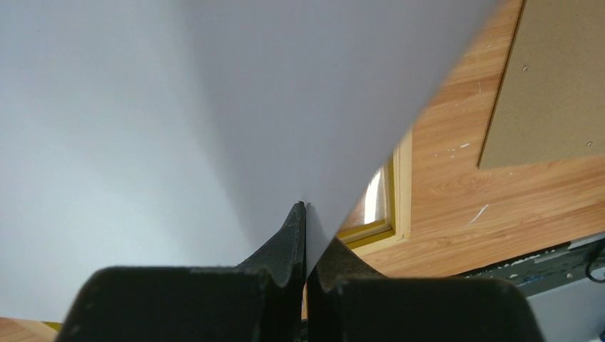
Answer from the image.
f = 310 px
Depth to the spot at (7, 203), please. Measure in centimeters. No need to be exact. 20
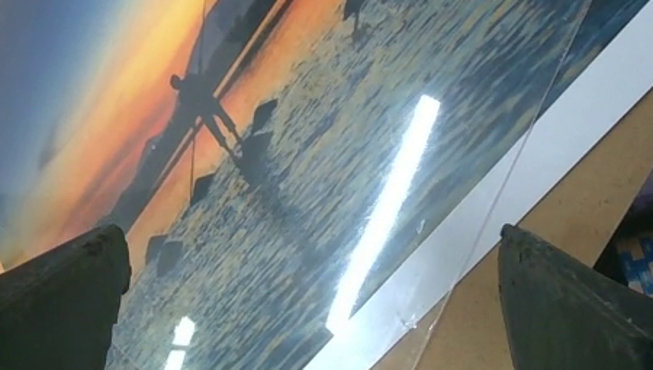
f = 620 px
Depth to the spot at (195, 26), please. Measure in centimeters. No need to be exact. 25
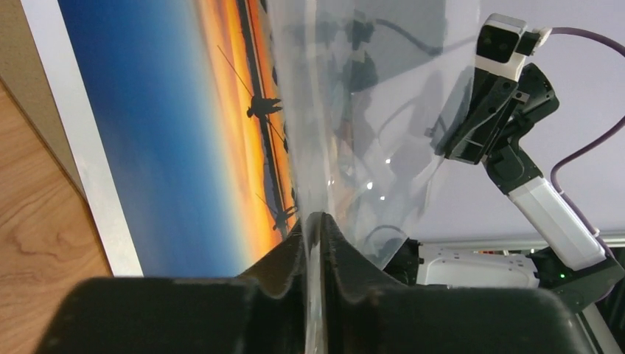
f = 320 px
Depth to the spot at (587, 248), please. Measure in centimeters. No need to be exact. 47
